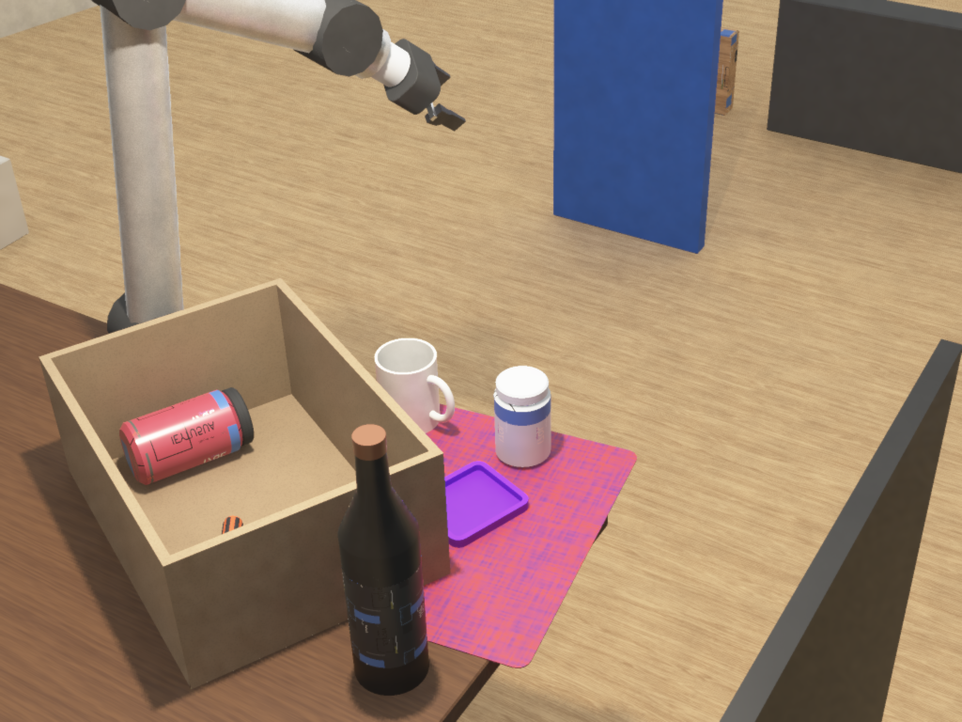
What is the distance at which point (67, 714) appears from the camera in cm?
134.3

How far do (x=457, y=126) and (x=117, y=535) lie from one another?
70.4 centimetres

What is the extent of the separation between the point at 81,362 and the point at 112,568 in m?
0.24

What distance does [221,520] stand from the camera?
5.117 ft

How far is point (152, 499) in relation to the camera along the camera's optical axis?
159.2cm

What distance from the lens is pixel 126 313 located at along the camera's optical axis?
167.4 cm

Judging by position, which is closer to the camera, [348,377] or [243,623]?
[243,623]

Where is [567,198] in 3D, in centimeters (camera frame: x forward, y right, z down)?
(359.5, 23.0, -42.8)

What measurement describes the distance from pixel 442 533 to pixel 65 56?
3.67 metres

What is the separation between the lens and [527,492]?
5.210 ft

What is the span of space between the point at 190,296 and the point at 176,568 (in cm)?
218.1

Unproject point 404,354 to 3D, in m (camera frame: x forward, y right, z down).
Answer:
(1.694, -0.095, -0.008)

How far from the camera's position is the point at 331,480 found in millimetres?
1610

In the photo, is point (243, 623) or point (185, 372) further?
point (185, 372)

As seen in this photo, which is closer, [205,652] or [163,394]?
[205,652]

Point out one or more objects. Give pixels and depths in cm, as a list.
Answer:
- mug (413, 384): 163.3 cm
- bottle (382, 575): 125.3 cm

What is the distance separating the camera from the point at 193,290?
3400mm

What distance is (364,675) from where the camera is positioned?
1.35 m
